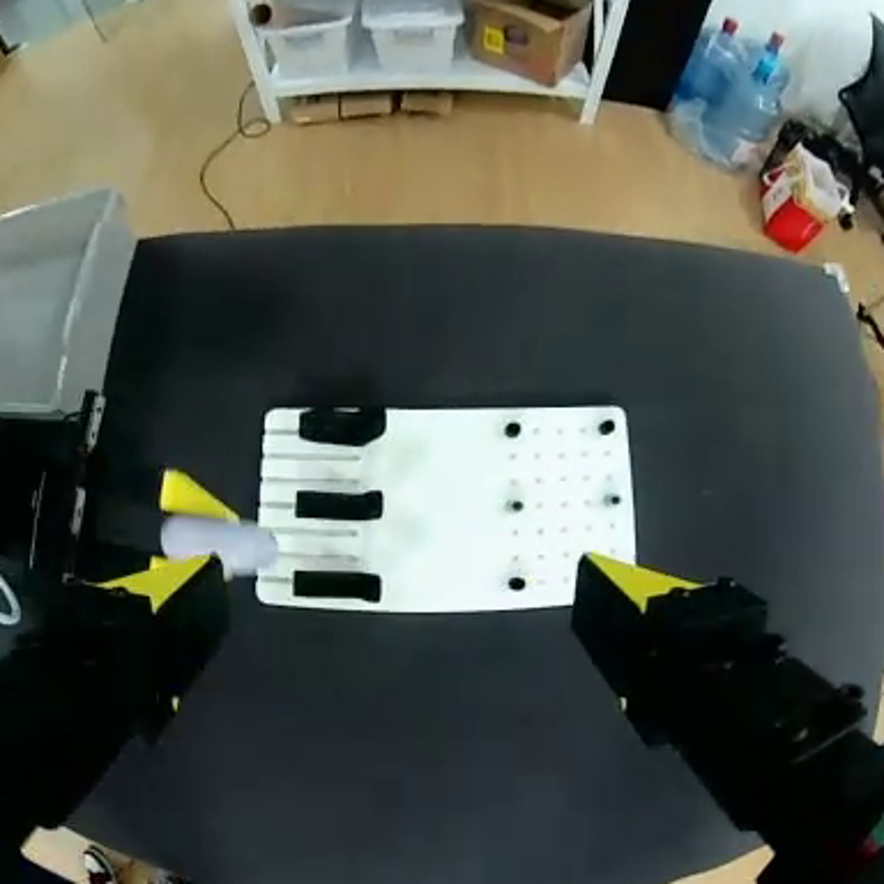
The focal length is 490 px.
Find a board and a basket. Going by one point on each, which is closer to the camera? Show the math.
Board: pixel (445, 509), depth ~ 36.1 cm
Basket: pixel (10, 305), depth ~ 44.7 cm
Compare the depths: 36.1 < 44.7
Closer to the camera: board
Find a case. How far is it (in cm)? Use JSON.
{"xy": [219, 542], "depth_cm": 19.5}
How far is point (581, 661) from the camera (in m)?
0.323
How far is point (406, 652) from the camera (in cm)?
33.1
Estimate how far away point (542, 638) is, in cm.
33.1
